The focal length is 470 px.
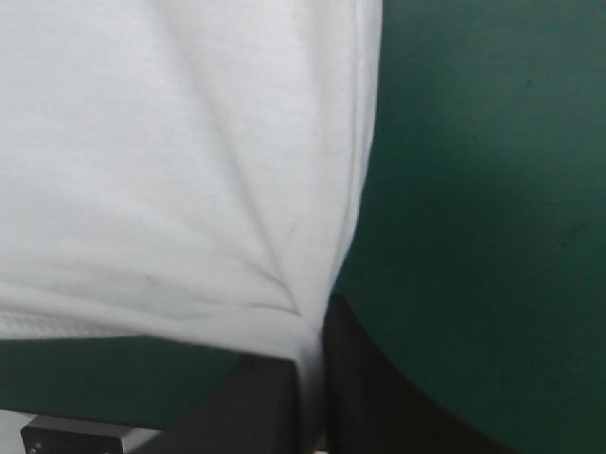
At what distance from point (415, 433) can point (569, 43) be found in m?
0.124

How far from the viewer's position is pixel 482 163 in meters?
0.151

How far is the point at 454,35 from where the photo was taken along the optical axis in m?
0.141

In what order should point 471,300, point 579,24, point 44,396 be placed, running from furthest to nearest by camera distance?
1. point 44,396
2. point 471,300
3. point 579,24

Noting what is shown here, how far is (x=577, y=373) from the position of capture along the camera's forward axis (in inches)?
6.61

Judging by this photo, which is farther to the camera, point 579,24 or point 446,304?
point 446,304

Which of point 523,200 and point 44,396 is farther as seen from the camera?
point 44,396

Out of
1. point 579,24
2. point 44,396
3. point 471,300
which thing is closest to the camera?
point 579,24

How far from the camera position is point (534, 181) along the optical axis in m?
0.150

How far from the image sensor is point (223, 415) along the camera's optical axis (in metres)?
0.069

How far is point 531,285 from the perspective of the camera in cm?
16.1

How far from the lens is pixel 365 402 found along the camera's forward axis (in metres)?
0.072

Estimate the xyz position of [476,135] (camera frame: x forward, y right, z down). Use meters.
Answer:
(0.149, 0.055, -0.022)

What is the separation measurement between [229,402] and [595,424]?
6.46 inches

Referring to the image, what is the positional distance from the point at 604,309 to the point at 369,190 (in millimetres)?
88

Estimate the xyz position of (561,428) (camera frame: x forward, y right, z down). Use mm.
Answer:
(177, 98, 84)

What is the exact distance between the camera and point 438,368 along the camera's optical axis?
177 millimetres

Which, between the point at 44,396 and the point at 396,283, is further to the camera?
the point at 44,396

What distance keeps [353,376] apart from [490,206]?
0.096m

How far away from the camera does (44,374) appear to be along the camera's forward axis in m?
0.211

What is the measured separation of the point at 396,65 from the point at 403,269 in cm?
7.0

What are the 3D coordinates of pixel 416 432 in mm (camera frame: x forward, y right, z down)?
(63, 15, 30)

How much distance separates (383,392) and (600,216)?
114 mm
